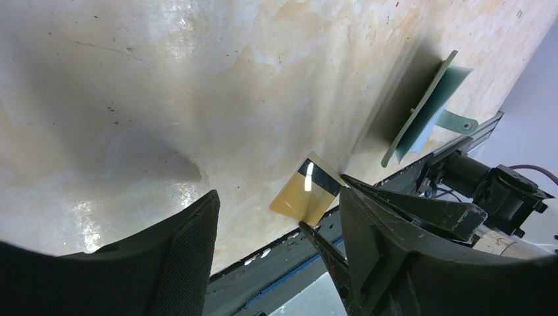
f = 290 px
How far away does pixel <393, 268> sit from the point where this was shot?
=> It's about 83 millimeters away.
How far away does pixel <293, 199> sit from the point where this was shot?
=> It's about 228 millimeters away.
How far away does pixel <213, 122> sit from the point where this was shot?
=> It's about 138 millimeters away.
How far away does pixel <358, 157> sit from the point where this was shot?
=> It's about 269 millimeters away.
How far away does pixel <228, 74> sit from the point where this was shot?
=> It's about 129 millimeters away.
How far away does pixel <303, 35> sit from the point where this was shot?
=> It's about 146 millimeters away.
